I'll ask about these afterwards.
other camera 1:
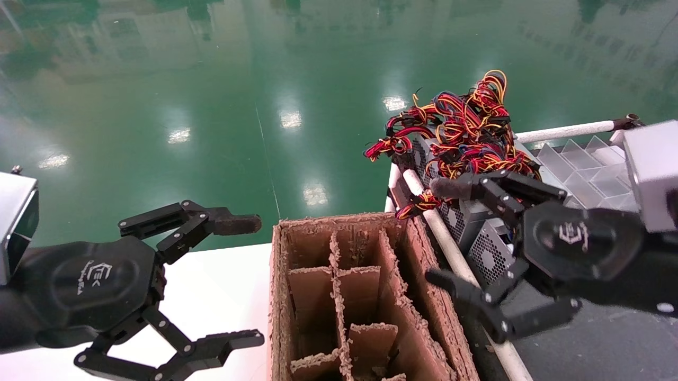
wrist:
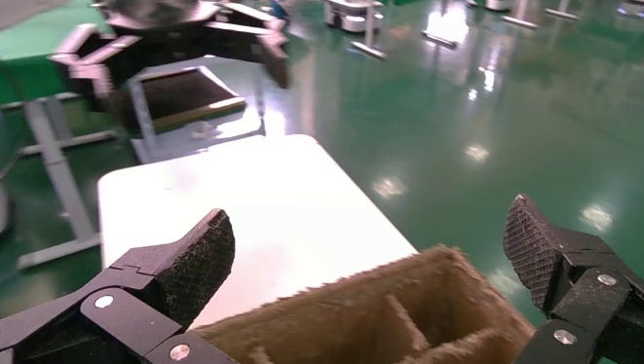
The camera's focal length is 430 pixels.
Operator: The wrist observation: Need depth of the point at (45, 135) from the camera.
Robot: I'd estimate 58.9 inches.
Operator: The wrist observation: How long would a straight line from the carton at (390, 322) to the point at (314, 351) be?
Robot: Best guess: 3.5 inches.
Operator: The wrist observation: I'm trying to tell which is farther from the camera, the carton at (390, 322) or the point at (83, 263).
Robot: The point at (83, 263), I'd say.
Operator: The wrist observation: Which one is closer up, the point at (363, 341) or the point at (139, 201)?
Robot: Pretty sure it's the point at (363, 341).
